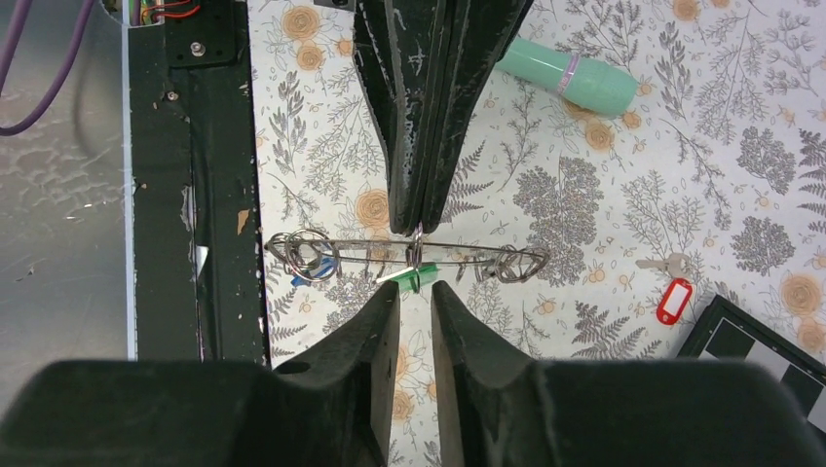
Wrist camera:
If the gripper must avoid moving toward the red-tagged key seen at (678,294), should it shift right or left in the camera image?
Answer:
left
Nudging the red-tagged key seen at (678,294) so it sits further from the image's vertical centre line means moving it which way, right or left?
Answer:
right
